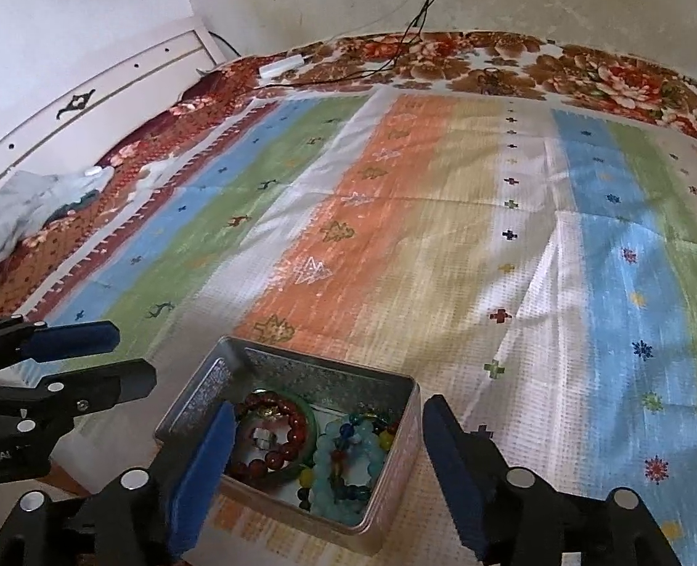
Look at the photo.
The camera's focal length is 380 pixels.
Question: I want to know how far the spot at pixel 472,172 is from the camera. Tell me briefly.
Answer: The z-distance from the camera to the spot at pixel 472,172 is 48.0 centimeters.

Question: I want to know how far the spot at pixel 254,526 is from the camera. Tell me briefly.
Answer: The z-distance from the camera to the spot at pixel 254,526 is 20.8 centimeters.

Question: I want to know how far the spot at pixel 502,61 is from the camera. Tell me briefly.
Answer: The z-distance from the camera to the spot at pixel 502,61 is 80.5 centimeters.

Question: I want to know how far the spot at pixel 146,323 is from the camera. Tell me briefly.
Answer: The z-distance from the camera to the spot at pixel 146,323 is 36.7 centimeters.

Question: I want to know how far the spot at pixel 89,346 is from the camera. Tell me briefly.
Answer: The z-distance from the camera to the spot at pixel 89,346 is 17.2 centimeters.

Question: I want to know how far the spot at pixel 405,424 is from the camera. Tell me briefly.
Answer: The z-distance from the camera to the spot at pixel 405,424 is 18.0 centimeters.

